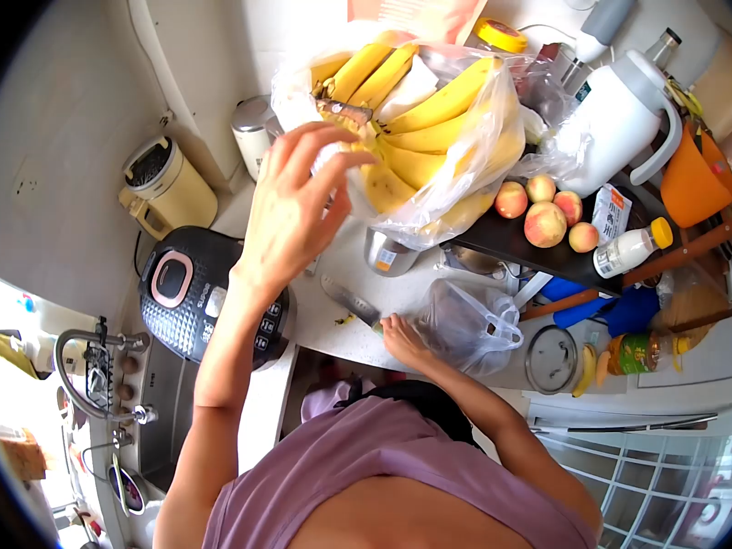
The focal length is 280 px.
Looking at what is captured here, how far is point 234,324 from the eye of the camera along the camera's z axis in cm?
24.5

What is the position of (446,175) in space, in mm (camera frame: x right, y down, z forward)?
(76, -94, 249)

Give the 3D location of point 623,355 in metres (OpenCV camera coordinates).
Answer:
(0.815, 0.272, 0.587)

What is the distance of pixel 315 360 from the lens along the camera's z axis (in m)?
1.261

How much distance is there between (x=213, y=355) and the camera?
260 millimetres

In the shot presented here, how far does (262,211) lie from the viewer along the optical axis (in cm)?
20.9

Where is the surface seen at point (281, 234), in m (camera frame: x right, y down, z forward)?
(-0.063, -0.030, 0.203)

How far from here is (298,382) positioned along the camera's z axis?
4.125 feet

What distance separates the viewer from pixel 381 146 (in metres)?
0.269

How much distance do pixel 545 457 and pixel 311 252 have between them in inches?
13.85

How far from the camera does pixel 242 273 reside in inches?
9.15

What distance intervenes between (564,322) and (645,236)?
0.504 meters

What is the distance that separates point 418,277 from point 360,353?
0.247 m

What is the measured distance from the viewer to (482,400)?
15.93 inches

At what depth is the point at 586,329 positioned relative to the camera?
70.5 cm

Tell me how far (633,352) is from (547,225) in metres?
0.707
